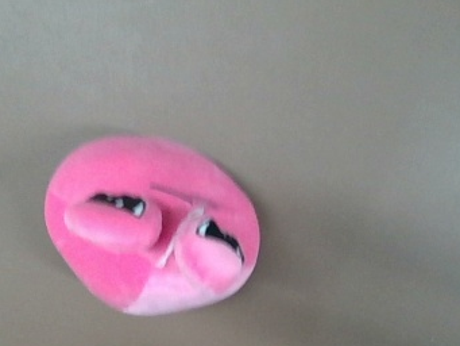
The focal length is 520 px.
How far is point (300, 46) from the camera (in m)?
0.472
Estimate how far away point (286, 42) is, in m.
0.472
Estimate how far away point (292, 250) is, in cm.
51.6
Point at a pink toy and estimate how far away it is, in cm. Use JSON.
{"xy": [147, 220], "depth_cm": 33.0}
